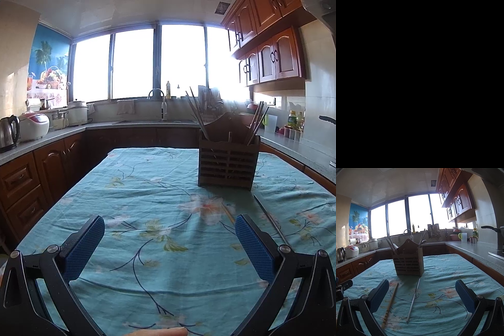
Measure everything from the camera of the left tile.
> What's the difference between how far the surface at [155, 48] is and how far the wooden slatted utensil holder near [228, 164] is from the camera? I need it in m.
1.36 m
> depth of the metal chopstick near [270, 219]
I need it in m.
0.25 m
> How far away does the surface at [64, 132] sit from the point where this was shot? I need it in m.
1.14 m
